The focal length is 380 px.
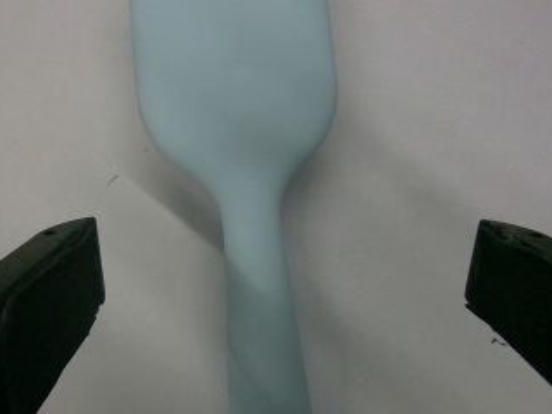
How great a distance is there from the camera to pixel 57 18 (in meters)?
0.162

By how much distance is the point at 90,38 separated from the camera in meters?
0.162

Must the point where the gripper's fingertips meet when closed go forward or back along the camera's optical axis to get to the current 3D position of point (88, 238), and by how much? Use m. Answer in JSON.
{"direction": "back", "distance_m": 0.033}

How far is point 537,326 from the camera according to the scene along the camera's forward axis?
0.075 m

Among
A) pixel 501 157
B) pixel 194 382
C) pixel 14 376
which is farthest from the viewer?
pixel 501 157

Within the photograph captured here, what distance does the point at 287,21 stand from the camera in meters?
0.126

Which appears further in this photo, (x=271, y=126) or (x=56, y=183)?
(x=56, y=183)

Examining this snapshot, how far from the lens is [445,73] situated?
0.561 ft

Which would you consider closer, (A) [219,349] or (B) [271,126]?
(B) [271,126]

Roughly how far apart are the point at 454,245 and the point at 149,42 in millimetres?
141

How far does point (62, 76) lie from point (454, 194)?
0.177 metres

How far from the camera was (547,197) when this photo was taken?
16.5 cm

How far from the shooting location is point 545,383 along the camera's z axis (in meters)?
0.154

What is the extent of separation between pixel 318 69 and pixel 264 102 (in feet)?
0.071

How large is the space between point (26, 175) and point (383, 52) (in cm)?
16.4

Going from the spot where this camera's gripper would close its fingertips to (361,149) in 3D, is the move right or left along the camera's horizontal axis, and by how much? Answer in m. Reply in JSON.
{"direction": "right", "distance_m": 0.035}

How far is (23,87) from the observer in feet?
0.512

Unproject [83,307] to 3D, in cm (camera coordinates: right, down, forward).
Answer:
(-4.1, 2.1, 7.7)

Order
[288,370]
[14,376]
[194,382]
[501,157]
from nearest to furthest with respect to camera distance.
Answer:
1. [14,376]
2. [288,370]
3. [194,382]
4. [501,157]

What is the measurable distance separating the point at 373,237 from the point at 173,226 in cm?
8.2

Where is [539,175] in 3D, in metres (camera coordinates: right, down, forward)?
(0.111, -0.014, 0.167)

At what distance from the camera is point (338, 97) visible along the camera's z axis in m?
0.166

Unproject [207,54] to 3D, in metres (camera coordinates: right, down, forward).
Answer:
(-0.023, -0.051, 0.123)

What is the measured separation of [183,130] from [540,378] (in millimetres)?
166

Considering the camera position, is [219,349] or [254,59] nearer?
[254,59]

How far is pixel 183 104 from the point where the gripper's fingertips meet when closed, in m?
0.052

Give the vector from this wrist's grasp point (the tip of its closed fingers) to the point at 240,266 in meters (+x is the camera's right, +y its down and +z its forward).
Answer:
(-0.012, 0.013, 0.009)
